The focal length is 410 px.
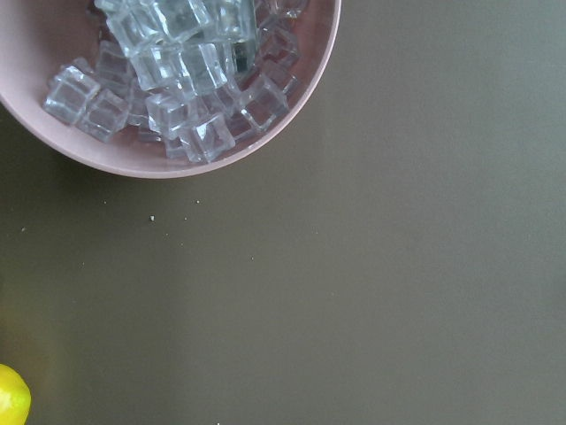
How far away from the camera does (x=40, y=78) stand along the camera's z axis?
0.251m

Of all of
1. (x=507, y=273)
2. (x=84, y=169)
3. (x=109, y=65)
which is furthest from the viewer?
(x=507, y=273)

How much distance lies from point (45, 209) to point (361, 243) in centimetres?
24.9

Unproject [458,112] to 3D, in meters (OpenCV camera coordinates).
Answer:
(0.139, -0.078, 0.326)

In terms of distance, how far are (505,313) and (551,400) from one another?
0.299ft

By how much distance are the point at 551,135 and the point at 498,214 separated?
7.7cm

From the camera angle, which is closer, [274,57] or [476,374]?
[274,57]

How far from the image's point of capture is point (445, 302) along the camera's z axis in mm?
339

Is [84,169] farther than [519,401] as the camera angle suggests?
No

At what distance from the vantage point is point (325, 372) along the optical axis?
34.0 centimetres

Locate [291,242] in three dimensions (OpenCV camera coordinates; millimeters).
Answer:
(6, 25, 328)

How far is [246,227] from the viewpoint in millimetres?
325

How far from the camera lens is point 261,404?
0.339 meters

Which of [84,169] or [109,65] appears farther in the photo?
[84,169]

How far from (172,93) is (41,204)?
6.31 inches

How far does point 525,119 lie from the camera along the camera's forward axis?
329mm

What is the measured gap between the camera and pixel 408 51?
1.047 feet

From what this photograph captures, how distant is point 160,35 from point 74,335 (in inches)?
9.48

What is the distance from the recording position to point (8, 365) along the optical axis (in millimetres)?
325

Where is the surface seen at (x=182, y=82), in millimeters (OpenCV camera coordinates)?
(-57, -73, 232)

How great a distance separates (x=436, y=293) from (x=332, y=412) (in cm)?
13.2

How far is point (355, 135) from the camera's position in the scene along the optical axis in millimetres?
323

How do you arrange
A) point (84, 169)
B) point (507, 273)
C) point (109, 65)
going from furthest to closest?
point (507, 273)
point (84, 169)
point (109, 65)
